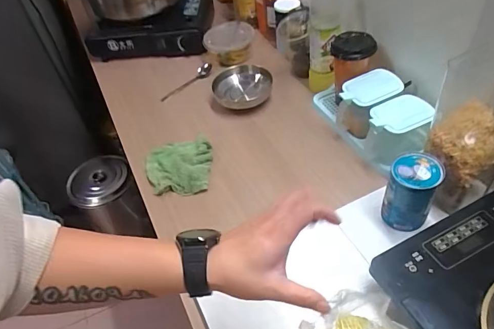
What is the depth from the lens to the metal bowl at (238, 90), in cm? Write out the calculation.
Edges: (211, 87), (272, 86)
Real size parallel to the image plane ≈ 14.7 cm
Size in pixels = √((272 - 211)² + (87 - 86)²) = 61 px
Focal length ≈ 370 px
Depth = focal length × real size / size in pixels = 370 × 14.7 / 61 = 89.2 cm
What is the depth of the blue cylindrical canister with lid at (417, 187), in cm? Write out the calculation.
Edges: (426, 153), (393, 228)
Real size parallel to the image plane ≈ 13.0 cm
Size in pixels = √((426 - 393)² + (228 - 153)²) = 82 px
Depth = focal length × real size / size in pixels = 370 × 13.0 / 82 = 58.7 cm
